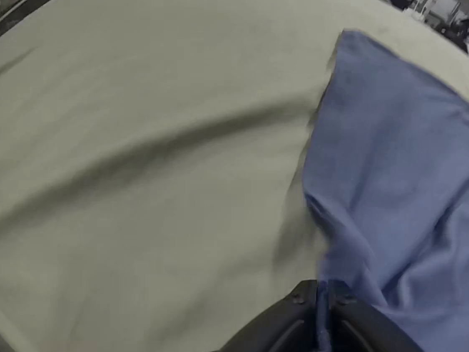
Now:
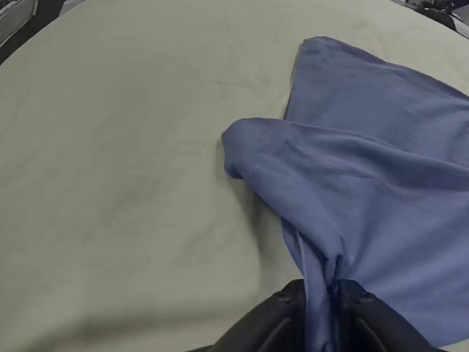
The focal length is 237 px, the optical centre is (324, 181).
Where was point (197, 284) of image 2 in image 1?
[271, 144]
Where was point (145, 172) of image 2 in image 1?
[234, 78]
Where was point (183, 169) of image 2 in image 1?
[264, 82]
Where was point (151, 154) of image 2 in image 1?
[238, 70]
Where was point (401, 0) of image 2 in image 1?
[421, 19]
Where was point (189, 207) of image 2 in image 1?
[270, 102]
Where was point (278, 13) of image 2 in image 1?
[321, 8]
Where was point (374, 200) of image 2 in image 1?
[390, 130]
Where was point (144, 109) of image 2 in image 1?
[228, 44]
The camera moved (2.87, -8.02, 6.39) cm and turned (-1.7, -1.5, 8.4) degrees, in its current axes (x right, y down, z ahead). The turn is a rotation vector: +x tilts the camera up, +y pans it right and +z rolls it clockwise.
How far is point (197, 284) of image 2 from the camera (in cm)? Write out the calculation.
Same point in image 1: (271, 144)
Lens distortion: too large to triangulate
Depth by eye ≈ 10.6 cm
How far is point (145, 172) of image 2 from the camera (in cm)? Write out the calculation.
Same point in image 1: (234, 78)
Lens distortion: too large to triangulate
Depth by eye ≈ 12.8 cm
